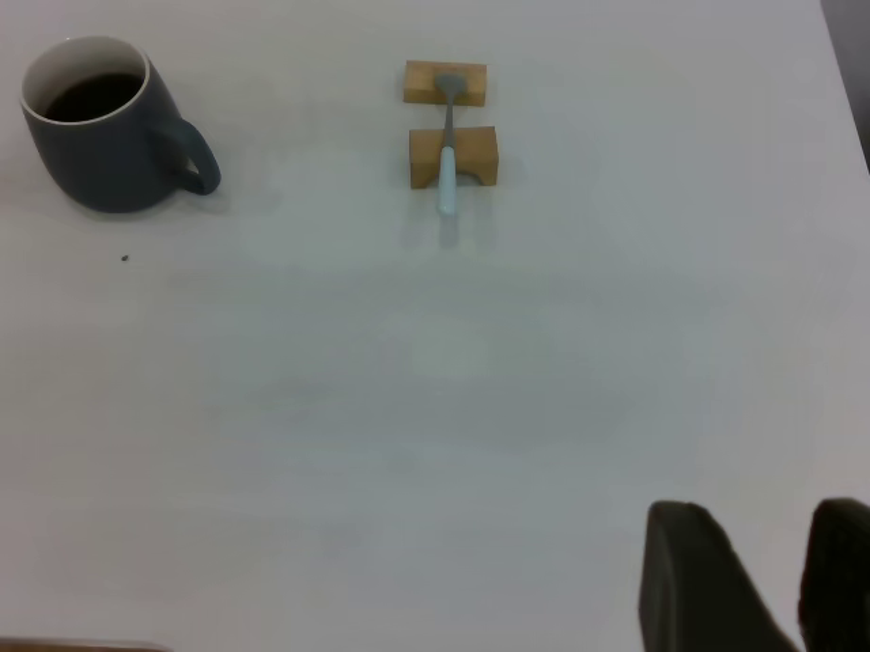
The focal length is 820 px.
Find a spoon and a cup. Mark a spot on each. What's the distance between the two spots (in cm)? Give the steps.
Spoon: at (447, 170), depth ≈ 55.6 cm
Cup: at (102, 151), depth ≈ 51.7 cm
Difference across the image ≈ 21.5 cm
Depth difference = 55.6 - 51.7 = 3.9 cm
Total distance = sqrt(difference across the image^2 + depth difference^2) = sqrt(21.5^2 + 3.9^2) = 21.9 cm
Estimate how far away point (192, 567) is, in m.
0.460
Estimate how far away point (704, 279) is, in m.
0.560
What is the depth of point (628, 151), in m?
0.610
